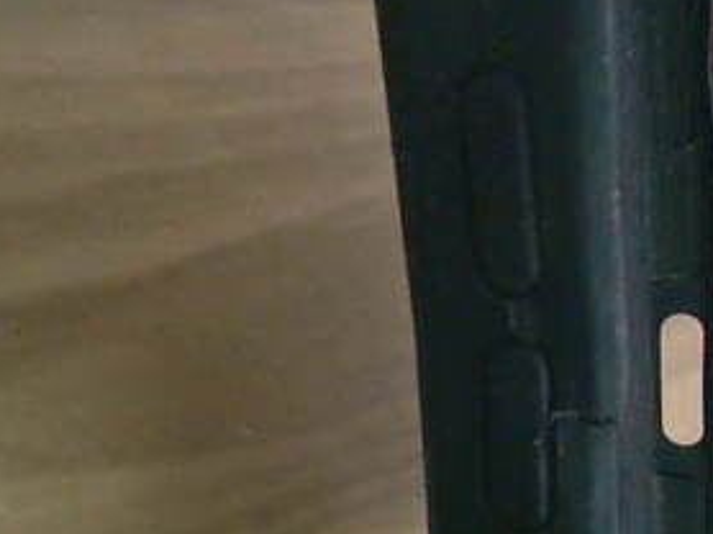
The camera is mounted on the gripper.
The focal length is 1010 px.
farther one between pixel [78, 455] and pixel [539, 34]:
Pixel [78, 455]
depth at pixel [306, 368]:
14.8 cm
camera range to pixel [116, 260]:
13.4 cm
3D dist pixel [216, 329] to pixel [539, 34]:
9.6 cm
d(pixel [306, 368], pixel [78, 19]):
5.5 cm
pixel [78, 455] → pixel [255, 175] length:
4.4 cm
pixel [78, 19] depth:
13.3 cm
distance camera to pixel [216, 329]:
14.1 cm
